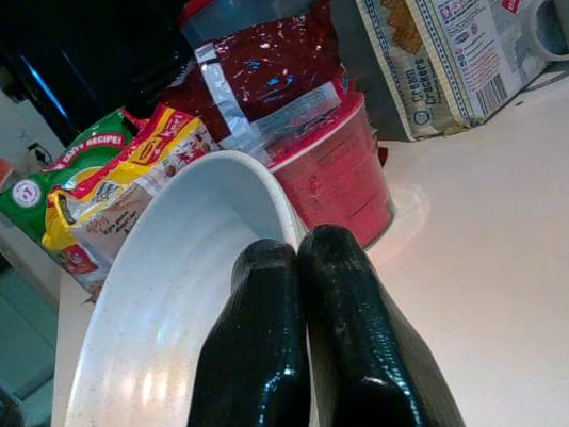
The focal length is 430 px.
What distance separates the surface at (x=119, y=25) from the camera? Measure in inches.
17.2 in.
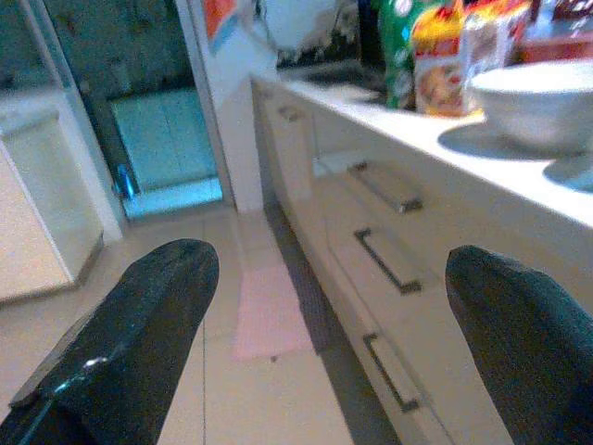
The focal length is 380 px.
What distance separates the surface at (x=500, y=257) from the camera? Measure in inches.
3.4 in.
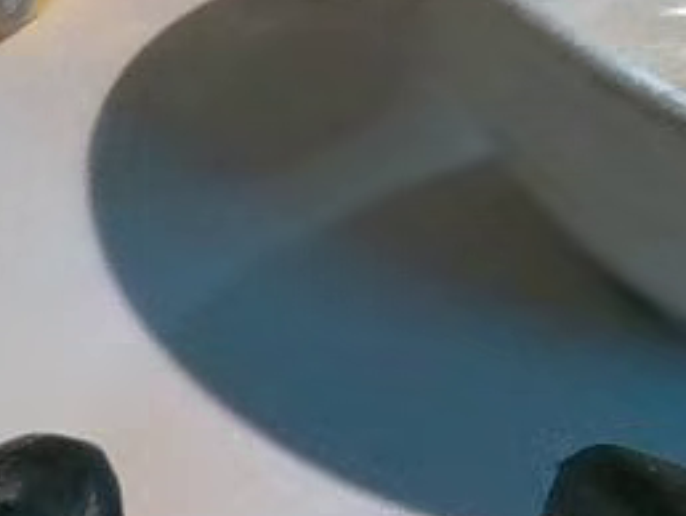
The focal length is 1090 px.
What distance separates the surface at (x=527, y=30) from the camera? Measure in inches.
4.8 in.
